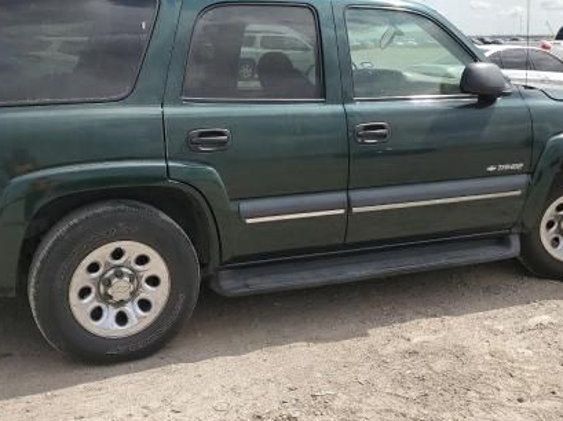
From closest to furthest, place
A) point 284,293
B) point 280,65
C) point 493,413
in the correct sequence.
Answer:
point 493,413 < point 280,65 < point 284,293

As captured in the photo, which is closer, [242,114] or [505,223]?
[242,114]

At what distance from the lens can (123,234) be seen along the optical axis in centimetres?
322

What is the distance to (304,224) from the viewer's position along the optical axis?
3.66 metres

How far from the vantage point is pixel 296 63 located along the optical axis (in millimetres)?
3668

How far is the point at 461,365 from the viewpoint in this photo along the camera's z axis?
341 cm

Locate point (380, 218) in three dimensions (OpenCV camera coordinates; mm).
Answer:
(555, 42, 3836)

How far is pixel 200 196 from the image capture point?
3.37 meters

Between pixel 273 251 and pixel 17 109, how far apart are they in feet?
4.90

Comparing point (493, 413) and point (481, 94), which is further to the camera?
point (481, 94)

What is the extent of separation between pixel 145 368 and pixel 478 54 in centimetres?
264

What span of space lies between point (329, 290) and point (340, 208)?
853 mm

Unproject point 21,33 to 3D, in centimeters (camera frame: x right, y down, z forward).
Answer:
(-122, -83, 311)

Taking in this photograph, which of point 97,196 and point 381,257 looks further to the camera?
point 381,257

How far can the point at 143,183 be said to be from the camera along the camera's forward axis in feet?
10.6

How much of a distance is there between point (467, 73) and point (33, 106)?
2.36 m

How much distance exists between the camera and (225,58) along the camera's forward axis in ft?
11.5

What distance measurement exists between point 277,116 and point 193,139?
1.57 ft

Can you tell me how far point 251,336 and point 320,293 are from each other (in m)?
0.74

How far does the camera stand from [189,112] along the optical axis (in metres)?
3.34

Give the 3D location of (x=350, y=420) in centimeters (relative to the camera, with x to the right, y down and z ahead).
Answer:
(29, 90, 293)

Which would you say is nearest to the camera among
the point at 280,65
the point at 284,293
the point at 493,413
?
the point at 493,413

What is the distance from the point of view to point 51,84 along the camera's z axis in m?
3.15
